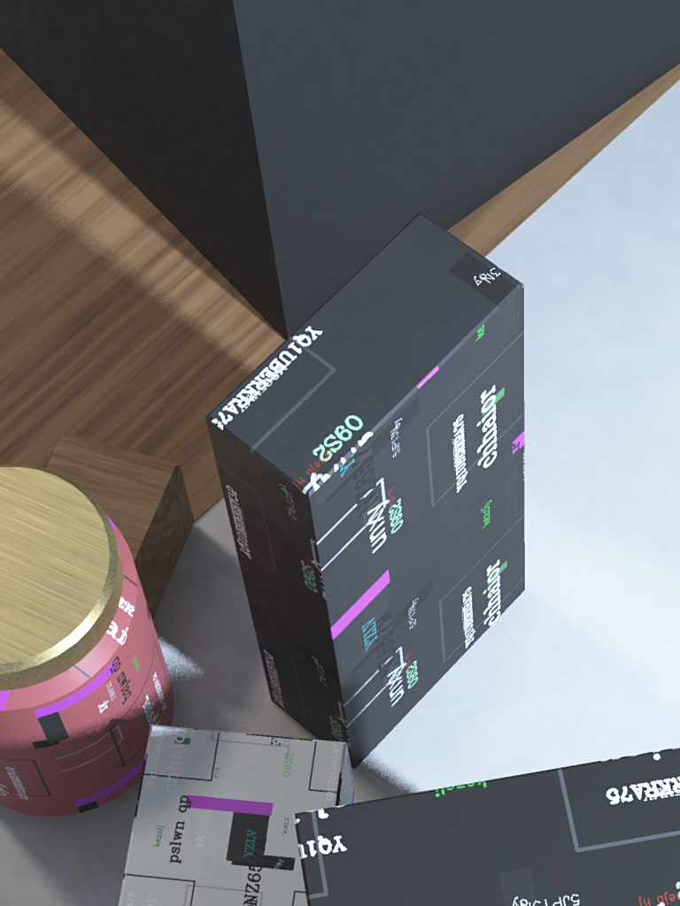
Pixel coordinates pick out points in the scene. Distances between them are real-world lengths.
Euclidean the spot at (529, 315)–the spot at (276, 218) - 0.109 m
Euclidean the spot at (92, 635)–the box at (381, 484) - 0.098 m
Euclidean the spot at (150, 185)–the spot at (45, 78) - 0.065 m
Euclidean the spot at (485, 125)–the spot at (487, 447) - 0.181 m
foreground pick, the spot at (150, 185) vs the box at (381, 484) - the box at (381, 484)
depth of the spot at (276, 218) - 0.765 m
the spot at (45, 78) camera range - 0.876 m
